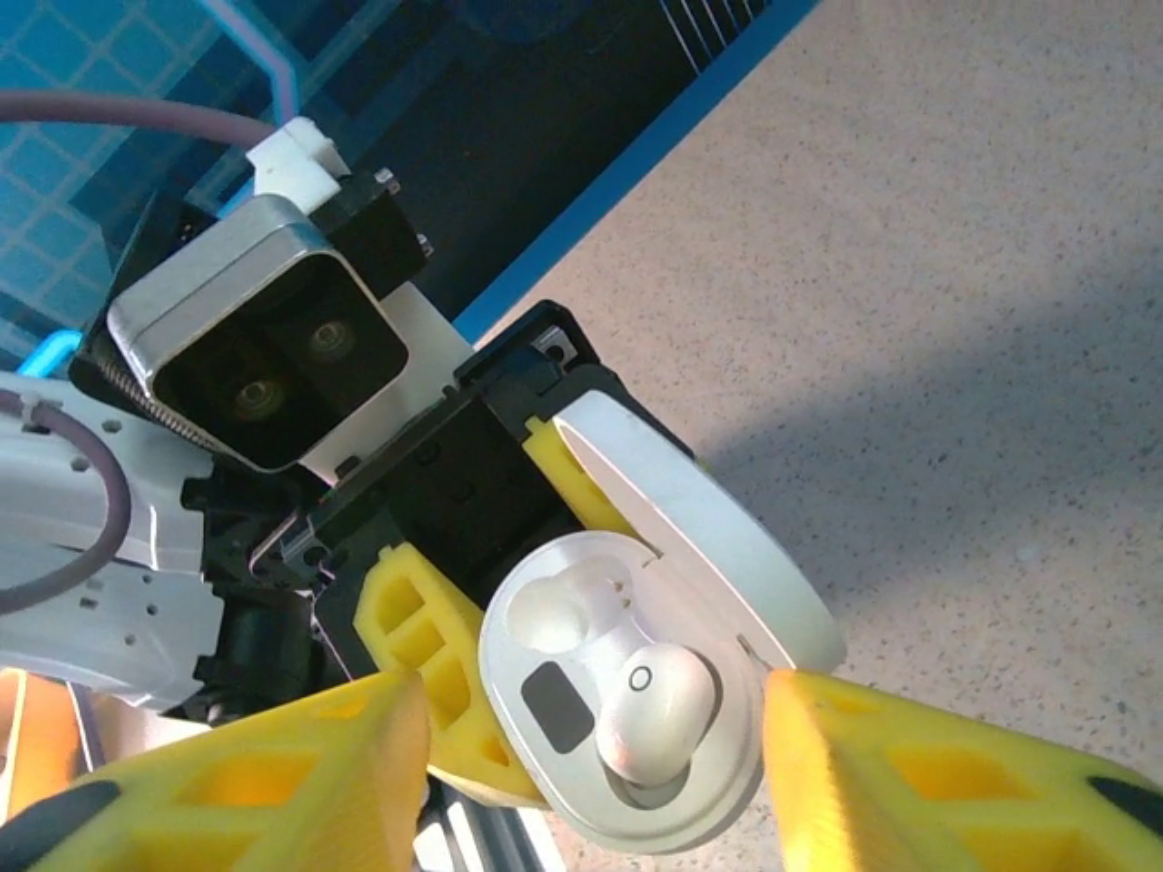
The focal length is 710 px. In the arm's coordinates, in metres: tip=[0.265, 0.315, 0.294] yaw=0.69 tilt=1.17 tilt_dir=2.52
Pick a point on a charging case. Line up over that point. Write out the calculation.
Charging case: at (631, 598)
Going straight down, the gripper lands at: (660, 739)
Offset right in the picture: about -0.006 m
Offset up in the picture: about 0.026 m
Picture right, in the arm's axes = (cos(yaw), sin(yaw)) = (cos(0.69), sin(0.69)) = (0.771, 0.637)
Picture up, in the arm's axes = (-sin(yaw), cos(yaw)) = (-0.637, 0.771)
Move = offset right * picture right + offset up * picture up = -0.006 * (0.771, 0.637) + 0.026 * (-0.637, 0.771) = (-0.021, 0.016) m
Target = tip + move = (0.265, 0.315) + (-0.021, 0.016) = (0.244, 0.331) m
Length of the move = sqrt((-0.021)^2 + 0.016^2) = 0.026 m
Lined up to begin with (within 0.02 m)? 0.026 >= 0.02, so no
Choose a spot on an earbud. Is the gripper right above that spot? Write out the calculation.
Earbud: at (656, 716)
Going straight down, the gripper lands at: (660, 739)
Offset right in the picture: about 0.000 m
Offset up in the picture: about 0.003 m
Picture right, in the arm's axes = (cos(yaw), sin(yaw)) = (cos(0.69), sin(0.69)) = (0.771, 0.637)
Picture up, in the arm's axes = (-sin(yaw), cos(yaw)) = (-0.637, 0.771)
Move = offset right * picture right + offset up * picture up = 0.000 * (0.771, 0.637) + 0.003 * (-0.637, 0.771) = (-0.002, 0.002) m
Target = tip + move = (0.265, 0.315) + (-0.002, 0.002) = (0.263, 0.317) m
Length of the move = sqrt((-0.002)^2 + 0.002^2) = 0.003 m
Lined up (within 0.02 m)? 0.003 < 0.02, so yes
